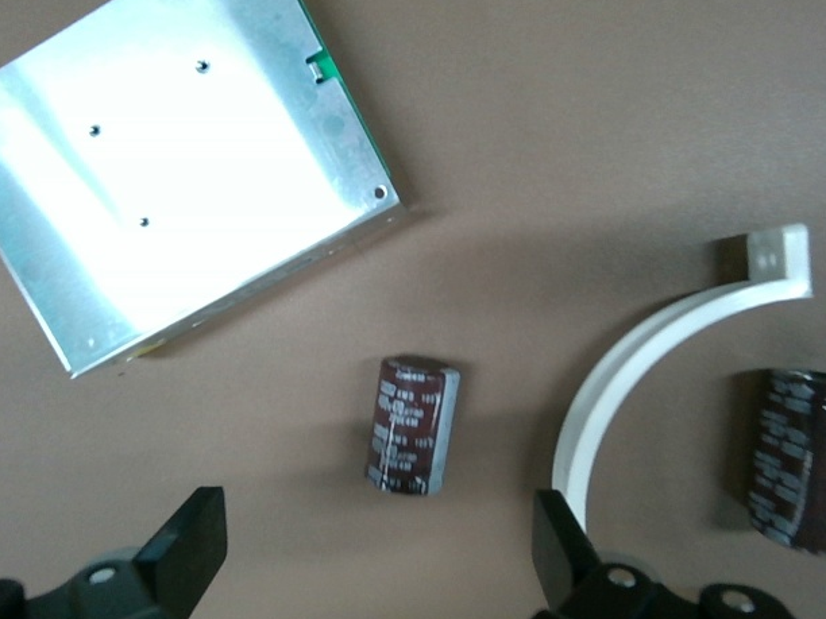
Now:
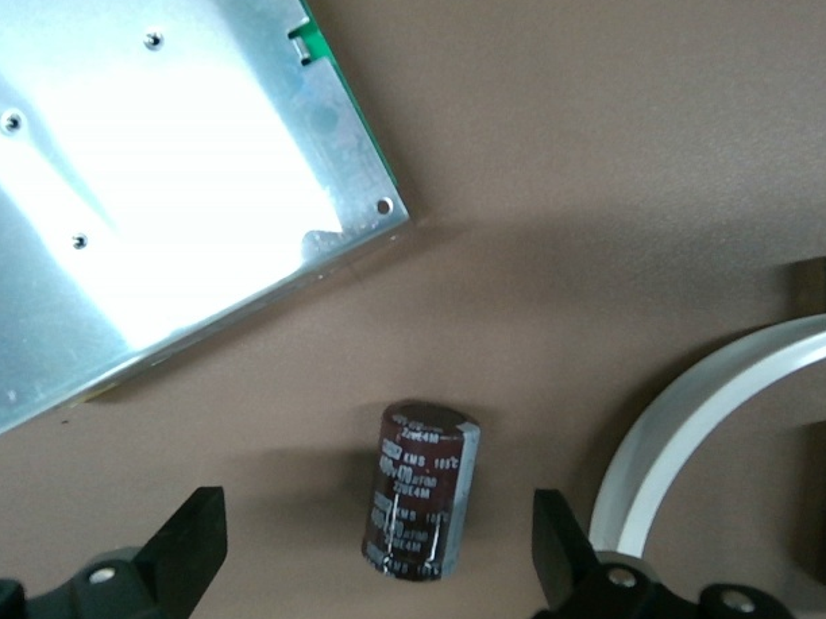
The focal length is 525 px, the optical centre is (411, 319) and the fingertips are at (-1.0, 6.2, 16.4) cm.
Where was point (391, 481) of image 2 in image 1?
[387, 413]
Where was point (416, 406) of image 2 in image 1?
[408, 357]
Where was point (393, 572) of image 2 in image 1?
[389, 487]
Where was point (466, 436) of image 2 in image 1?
[447, 377]
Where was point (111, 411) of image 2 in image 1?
[159, 366]
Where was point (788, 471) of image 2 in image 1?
[717, 413]
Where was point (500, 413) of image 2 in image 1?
[478, 365]
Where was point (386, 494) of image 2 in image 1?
[383, 424]
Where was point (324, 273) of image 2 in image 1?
[334, 248]
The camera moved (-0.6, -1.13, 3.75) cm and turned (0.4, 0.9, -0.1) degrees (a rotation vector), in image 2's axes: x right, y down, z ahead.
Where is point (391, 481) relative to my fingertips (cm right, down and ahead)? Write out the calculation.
Match in image 1: (387, 413)
Lens distortion: small
Corrected for the turn = (387, 413) rotated by (-0.4, -0.9, 0.1) degrees = (379, 417)
Shift in y = 417 − 481 = -64 px
Pixels from centre = 417 − 319 = 98 px
Depth = (focal length × move down − pixels from centre × move ahead) / shift = (525 × (-1.13) − 98 × 3.75) / (-64) = (-593.25 − 367.5) / (-64) = -960.75 / (-64) = 15.0 cm
Right of the camera = (x − centre x) × depth / focal length = (391 − 411) × 15.0 / 525 = -0.6 cm
Down from the camera = (y − centre y) × depth / focal length = (481 − 319) × 15.0 / 525 = 4.6 cm
From the fingertips = (right, down, depth) − fingertips = (-0.6, 4.6, 15.0) − (-1.0, 6.2, 16.4) = (0.4, -1.6, -1.4) cm
Between the fingers? maybe
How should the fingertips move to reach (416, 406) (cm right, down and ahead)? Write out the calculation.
Match in image 1: (408, 357)
Lens distortion: small
Corrected for the turn = (408, 357) rotated by (-0.4, -0.9, 0.1) degrees = (400, 361)
Shift in y = 361 − 406 = -45 px
Pixels from centre = 361 − 319 = 42 px
Depth = (focal length × move down − pixels from centre × move ahead) / shift = (525 × (-1.13) − 42 × 3.75) / (-45) = (-593.25 − 157.5) / (-45) = -750.75 / (-45) = 16.7 cm
Right of the camera = (x − centre x) × depth / focal length = (416 − 411) × 16.7 / 525 = 0.2 cm
Down from the camera = (y − centre y) × depth / focal length = (406 − 319) × 16.7 / 525 = 2.8 cm
From the fingertips = (right, down, depth) − fingertips = (0.2, 2.8, 16.7) − (-1.0, 6.2, 16.4) = (1.2, -3.4, 0.3) cm
Between the fingers? no
